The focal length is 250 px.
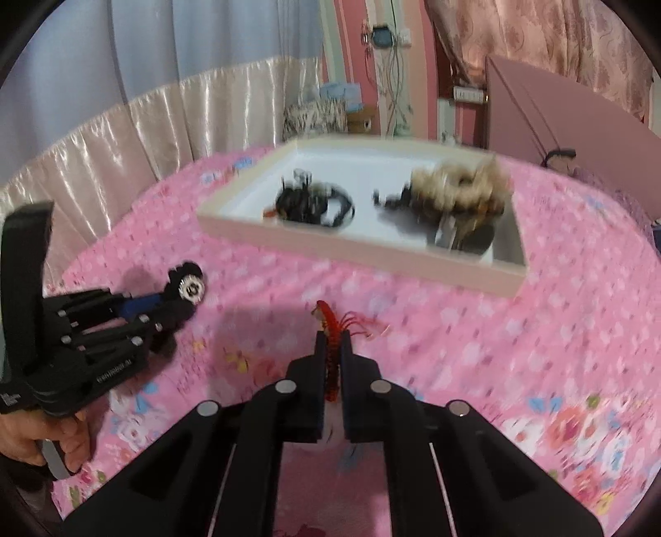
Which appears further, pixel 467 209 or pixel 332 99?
pixel 332 99

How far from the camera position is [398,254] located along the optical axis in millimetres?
178

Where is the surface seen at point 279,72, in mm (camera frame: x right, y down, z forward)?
(-159, -615, 599)

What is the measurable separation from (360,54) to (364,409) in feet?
4.385

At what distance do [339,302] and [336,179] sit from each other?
0.202 meters

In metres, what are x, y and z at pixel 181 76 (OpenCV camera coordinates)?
(-0.376, -0.492, 0.413)

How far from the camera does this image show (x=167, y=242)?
0.283m

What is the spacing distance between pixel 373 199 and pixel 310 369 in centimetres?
22.7

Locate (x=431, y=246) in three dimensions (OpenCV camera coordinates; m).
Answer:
(0.089, -0.022, 0.211)

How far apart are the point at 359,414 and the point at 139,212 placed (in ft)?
1.670

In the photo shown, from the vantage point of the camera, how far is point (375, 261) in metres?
0.194

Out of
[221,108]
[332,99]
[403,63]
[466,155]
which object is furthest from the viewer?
[403,63]

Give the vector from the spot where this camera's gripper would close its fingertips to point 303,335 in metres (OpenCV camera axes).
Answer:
(-0.020, 0.007, 0.040)

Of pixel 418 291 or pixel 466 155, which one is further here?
pixel 466 155

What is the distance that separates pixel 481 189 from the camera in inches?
6.64

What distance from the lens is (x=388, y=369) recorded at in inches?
5.62

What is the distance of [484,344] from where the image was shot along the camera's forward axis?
0.141m

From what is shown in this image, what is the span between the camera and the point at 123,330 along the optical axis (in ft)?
0.376

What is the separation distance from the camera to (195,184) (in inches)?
15.39

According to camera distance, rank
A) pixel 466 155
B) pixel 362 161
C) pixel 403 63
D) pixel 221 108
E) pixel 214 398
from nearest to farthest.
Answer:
1. pixel 214 398
2. pixel 466 155
3. pixel 362 161
4. pixel 221 108
5. pixel 403 63

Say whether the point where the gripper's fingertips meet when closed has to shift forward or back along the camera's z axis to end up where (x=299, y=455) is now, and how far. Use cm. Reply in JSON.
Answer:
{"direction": "back", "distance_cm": 1.9}

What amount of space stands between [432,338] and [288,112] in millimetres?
908

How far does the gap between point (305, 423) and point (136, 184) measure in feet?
2.017

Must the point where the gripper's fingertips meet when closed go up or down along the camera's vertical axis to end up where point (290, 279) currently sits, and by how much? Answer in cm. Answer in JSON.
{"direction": "up", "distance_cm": 3.0}

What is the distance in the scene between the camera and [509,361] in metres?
0.128

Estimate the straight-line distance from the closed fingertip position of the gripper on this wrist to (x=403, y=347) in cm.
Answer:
5.1

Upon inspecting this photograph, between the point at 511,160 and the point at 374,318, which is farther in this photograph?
the point at 511,160
